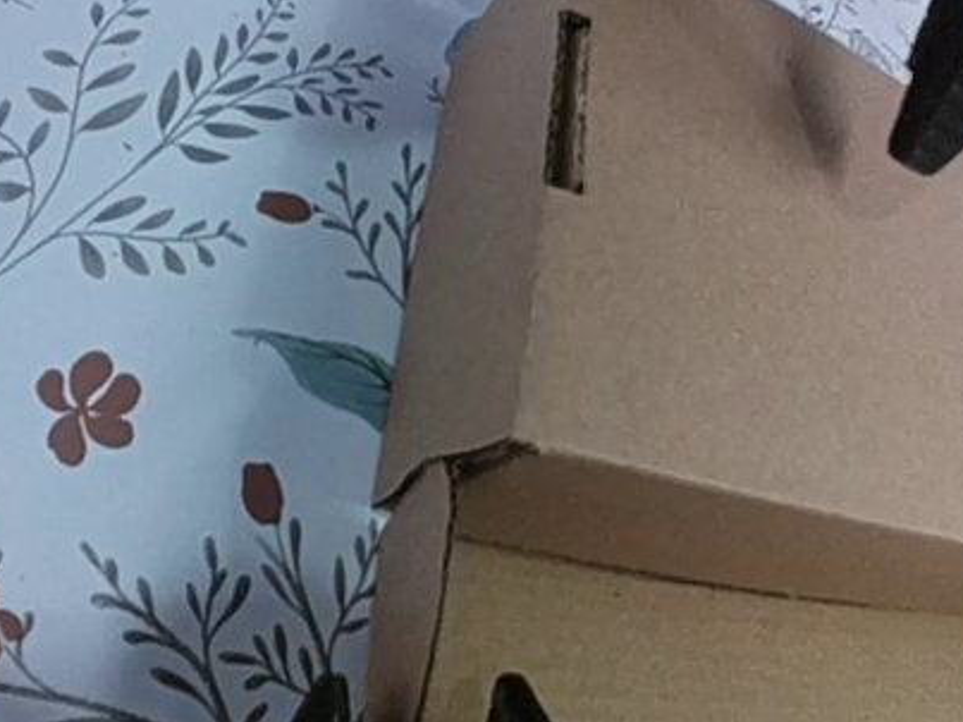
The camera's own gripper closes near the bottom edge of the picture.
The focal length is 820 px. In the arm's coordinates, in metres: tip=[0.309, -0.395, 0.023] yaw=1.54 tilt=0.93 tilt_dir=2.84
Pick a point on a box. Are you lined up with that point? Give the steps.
Box: at (773, 445)
Spot straight below the gripper: (412, 710)
Offset right in the picture ≈ 0.032 m
Offset up in the picture ≈ 0.029 m
Picture right, in the arm's axes = (cos(yaw), sin(yaw)) = (cos(1.54), sin(1.54)) = (0.031, 1.000)
Picture up, in the arm's axes = (-sin(yaw), cos(yaw)) = (-1.000, 0.031)
Move = offset right × picture right + offset up × picture up = 0.032 × (0.031, 1.000) + 0.029 × (-1.000, 0.031) = (-0.028, 0.033) m
Goal = tip + move = (0.309, -0.395) + (-0.028, 0.033) = (0.281, -0.362) m
Distance to move = √((-0.028)² + 0.033²) = 0.043 m
Lined up (within 0.02 m)? 0.043 ≥ 0.02, so no
